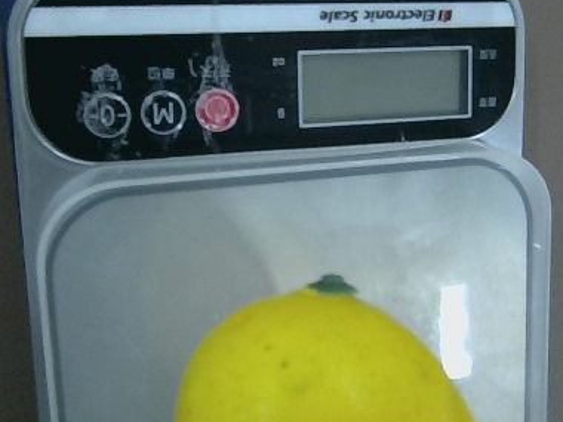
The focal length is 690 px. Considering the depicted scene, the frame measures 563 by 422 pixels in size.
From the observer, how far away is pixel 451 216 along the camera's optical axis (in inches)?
7.74

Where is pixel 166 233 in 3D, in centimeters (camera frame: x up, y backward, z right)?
(-0.6, -17.3, -2.9)

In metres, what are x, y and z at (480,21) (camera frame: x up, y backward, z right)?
(0.055, -0.198, 0.058)

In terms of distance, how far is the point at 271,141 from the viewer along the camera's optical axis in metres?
0.185

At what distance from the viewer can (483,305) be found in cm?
20.5

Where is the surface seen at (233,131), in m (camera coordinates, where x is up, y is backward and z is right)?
(0.021, -0.182, -0.013)

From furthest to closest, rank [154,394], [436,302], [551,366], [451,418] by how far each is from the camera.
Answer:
[551,366] > [436,302] > [154,394] > [451,418]

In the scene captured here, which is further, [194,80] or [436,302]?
[436,302]

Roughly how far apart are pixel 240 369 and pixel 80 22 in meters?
0.092

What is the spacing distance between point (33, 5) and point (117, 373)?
93 millimetres

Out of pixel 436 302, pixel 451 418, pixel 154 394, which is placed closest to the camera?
pixel 451 418

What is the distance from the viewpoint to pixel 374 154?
0.190m

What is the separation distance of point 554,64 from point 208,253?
134 mm

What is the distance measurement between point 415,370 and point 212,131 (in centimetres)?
7.8

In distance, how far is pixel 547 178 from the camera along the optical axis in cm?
23.3

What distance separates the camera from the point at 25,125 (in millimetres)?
170

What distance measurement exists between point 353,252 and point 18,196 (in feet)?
0.291

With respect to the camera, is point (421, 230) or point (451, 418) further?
point (421, 230)

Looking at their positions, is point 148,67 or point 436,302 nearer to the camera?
point 148,67

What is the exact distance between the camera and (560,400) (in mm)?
252

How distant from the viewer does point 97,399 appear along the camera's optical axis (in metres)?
0.175

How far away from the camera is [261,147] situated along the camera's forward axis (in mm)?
185
